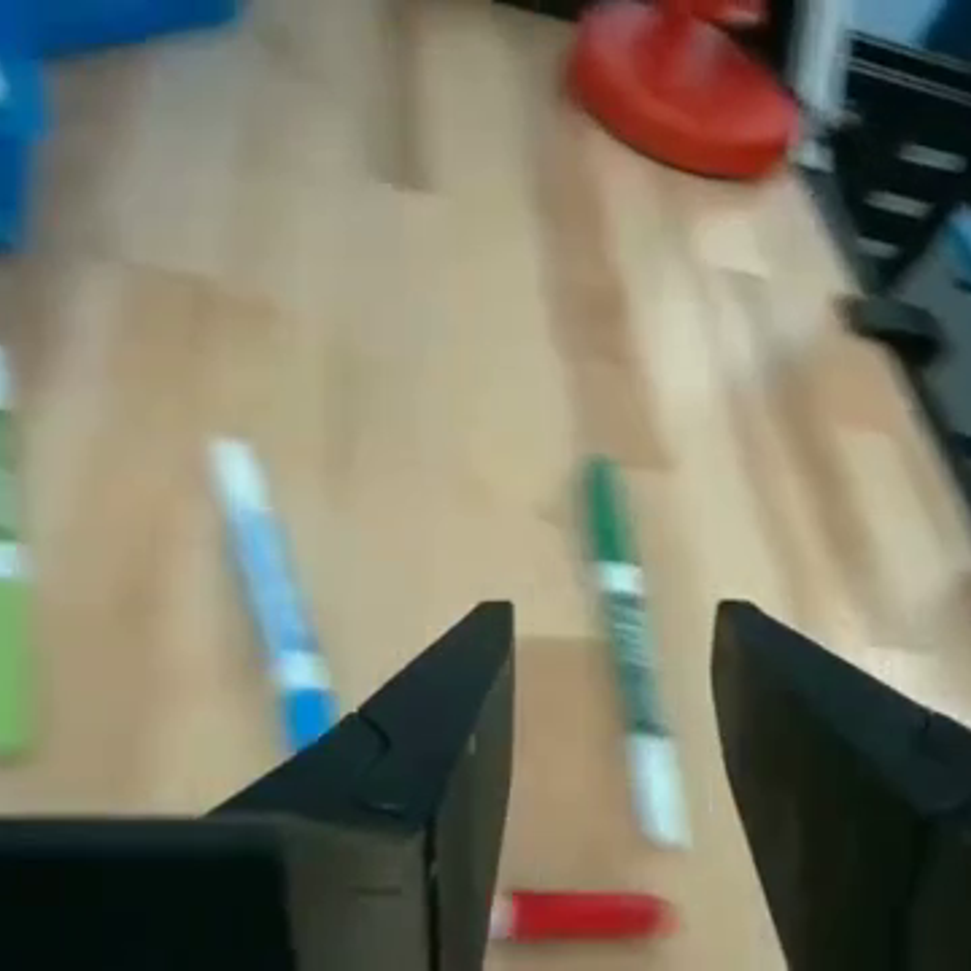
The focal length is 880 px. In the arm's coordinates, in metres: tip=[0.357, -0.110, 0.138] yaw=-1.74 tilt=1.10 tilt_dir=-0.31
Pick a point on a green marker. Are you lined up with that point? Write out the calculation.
Green marker: pixel (656, 783)
Going straight down, the gripper lands at: (428, 954)
Error right in the image ≈ 0.063 m
Error up in the image ≈ 0.048 m
Image right, in the arm's axes = (cos(yaw), sin(yaw)) = (cos(-1.74), sin(-1.74)) = (-0.168, -0.986)
Image up, in the arm's axes = (-sin(yaw), cos(yaw)) = (0.986, -0.168)
Move = error right * image right + error up * image up = 0.063 * (-0.168, -0.986) + 0.048 * (0.986, -0.168) = (0.037, -0.070) m
Target = tip + move = (0.357, -0.110) + (0.037, -0.070) = (0.394, -0.180) m
Length of the move = sqrt(0.037^2 + (-0.070)^2) = 0.079 m
Lined up (within 0.02 m)? 0.079 >= 0.02, so no
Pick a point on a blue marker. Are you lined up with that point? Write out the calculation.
Blue marker: pixel (254, 530)
Going straight down, the gripper lands at: (428, 954)
Error right in the image ≈ -0.065 m
Error up in the image ≈ 0.112 m
Image right, in the arm's axes = (cos(yaw), sin(yaw)) = (cos(-1.74), sin(-1.74)) = (-0.168, -0.986)
Image up, in the arm's axes = (-sin(yaw), cos(yaw)) = (0.986, -0.168)
Move = error right * image right + error up * image up = -0.065 * (-0.168, -0.986) + 0.112 * (0.986, -0.168) = (0.121, 0.045) m
Target = tip + move = (0.357, -0.110) + (0.121, 0.045) = (0.478, -0.065) m
Length of the move = sqrt(0.121^2 + 0.045^2) = 0.129 m
Lined up (within 0.02 m)? 0.129 >= 0.02, so no
